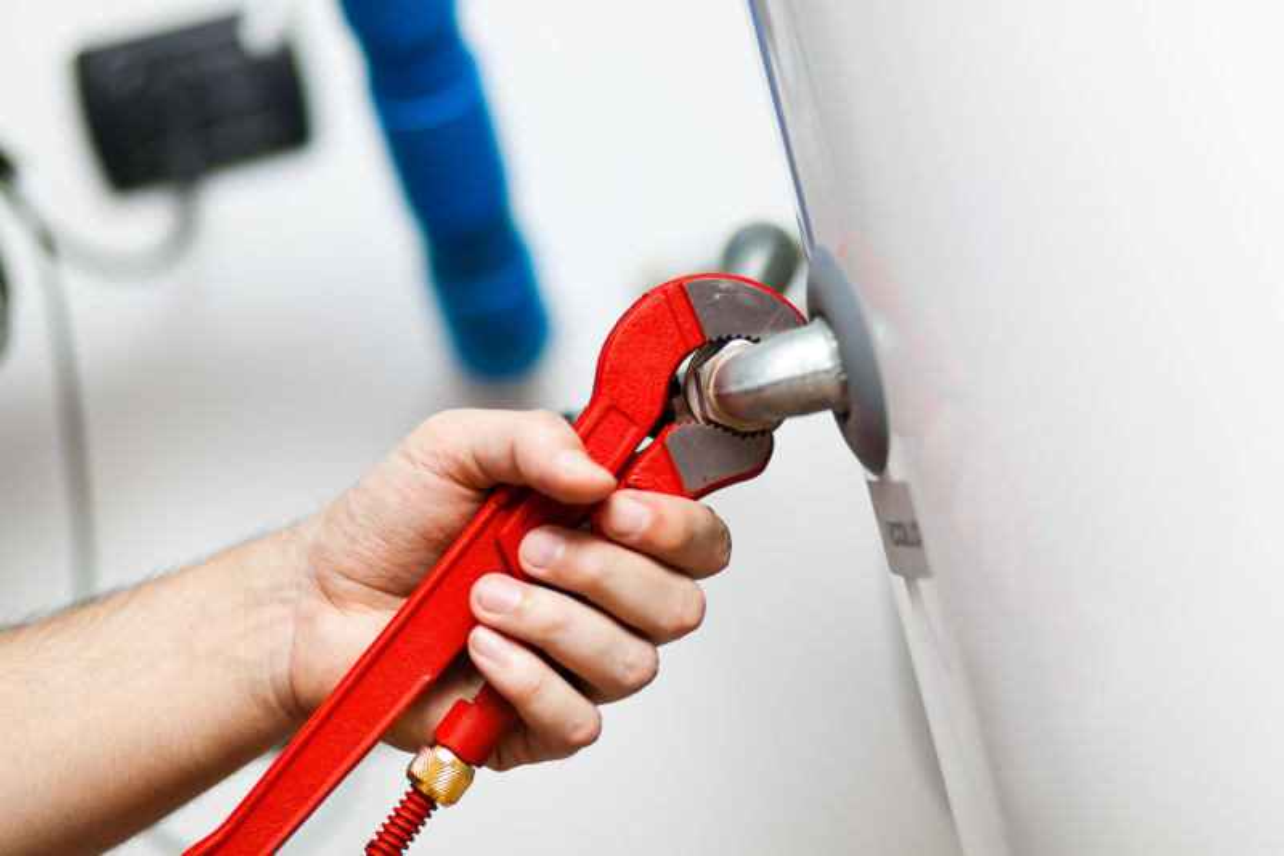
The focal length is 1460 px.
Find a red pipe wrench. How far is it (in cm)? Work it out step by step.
Location: (501, 535)
Edges: (236, 853), (761, 289)
Apparent size = √((761 − 236)² + (853 − 289)²) = 771 px
Physical size ≈ 20.9 cm
Distance = focal length × physical size ÷ apparent size = 1460 × 20.9 ÷ 771 = 39.6 cm
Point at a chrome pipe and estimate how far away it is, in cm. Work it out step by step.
Location: (771, 379)
Edges: (689, 397), (841, 363)
Apparent size = √((841 − 689)² + (397 − 363)²) = 156 px
Physical size ≈ 3.8 cm
Distance = focal length × physical size ÷ apparent size = 1460 × 3.8 ÷ 156 = 35.6 cm
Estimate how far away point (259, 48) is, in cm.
57.1
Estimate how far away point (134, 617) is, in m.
0.50
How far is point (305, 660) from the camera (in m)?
0.48
